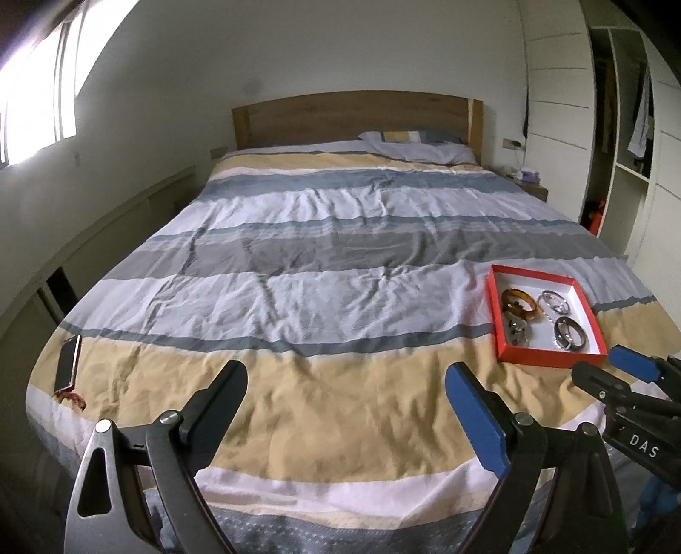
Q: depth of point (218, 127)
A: 61.9 in
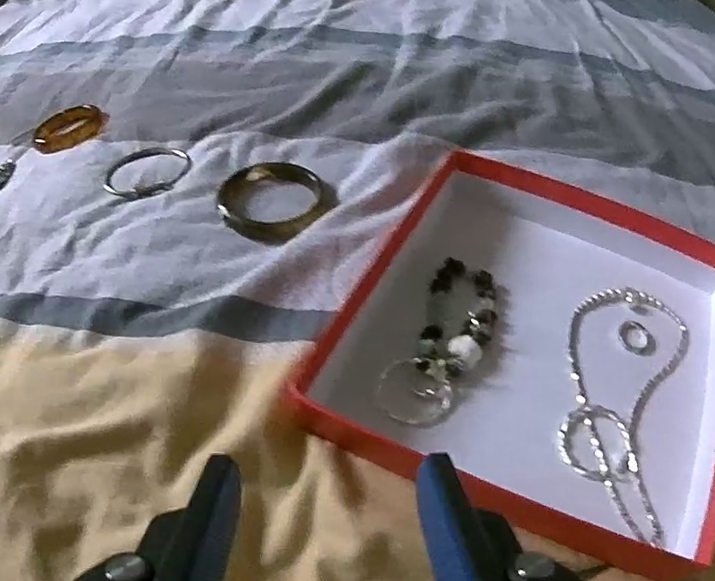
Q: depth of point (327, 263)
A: 12.2 in
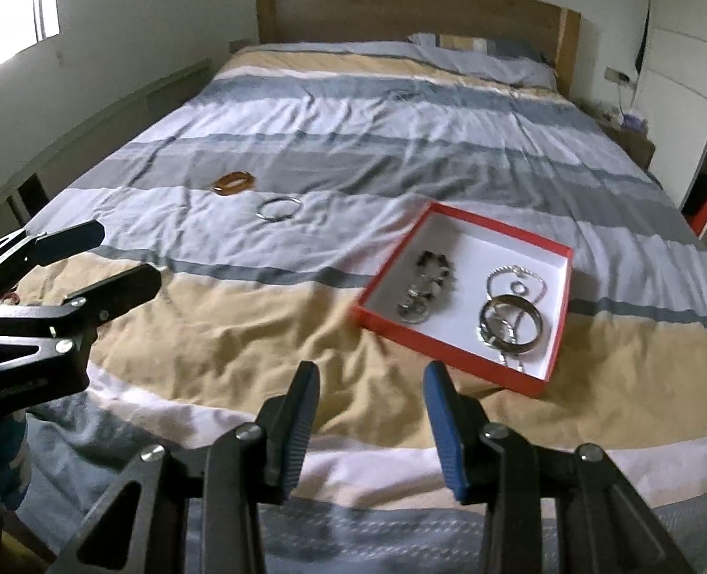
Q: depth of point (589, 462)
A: 2.3 in
